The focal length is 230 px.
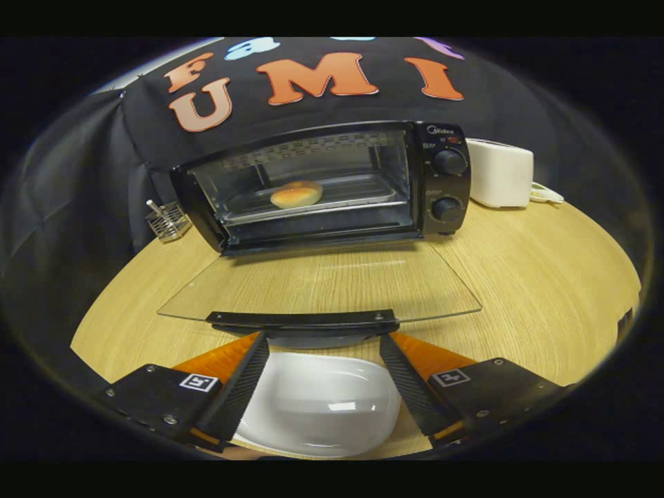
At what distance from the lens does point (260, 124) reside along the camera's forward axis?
637mm

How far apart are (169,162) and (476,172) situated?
108.9cm

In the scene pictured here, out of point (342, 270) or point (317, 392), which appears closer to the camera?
point (317, 392)

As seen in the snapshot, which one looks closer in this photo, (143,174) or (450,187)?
(450,187)

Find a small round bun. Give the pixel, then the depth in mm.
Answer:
(296, 194), 282 mm

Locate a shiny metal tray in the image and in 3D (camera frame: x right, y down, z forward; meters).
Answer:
(350, 197), at (0.023, -0.073, 0.272)

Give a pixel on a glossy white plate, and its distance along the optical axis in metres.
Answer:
(319,404), 0.141 metres

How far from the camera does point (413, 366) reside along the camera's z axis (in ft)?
0.307

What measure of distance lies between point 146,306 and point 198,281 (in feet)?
0.456

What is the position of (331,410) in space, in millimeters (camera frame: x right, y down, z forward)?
(2, 146, 135)

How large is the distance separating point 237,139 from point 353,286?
2.485ft

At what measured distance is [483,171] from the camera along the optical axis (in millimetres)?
299

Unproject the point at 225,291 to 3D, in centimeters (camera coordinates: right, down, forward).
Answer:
(-15.4, 6.9, 29.5)

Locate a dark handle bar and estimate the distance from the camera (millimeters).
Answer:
[303,319], 181 millimeters

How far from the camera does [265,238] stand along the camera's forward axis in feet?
1.059

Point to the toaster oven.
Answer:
[322,187]

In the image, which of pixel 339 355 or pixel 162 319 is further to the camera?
pixel 162 319

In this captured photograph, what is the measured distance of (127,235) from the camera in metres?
0.716

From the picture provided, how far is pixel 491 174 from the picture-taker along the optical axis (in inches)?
11.36

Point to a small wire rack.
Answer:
[167, 221]

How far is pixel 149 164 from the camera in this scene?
739mm

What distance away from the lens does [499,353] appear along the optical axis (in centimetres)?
14.1

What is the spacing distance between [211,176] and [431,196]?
292 millimetres
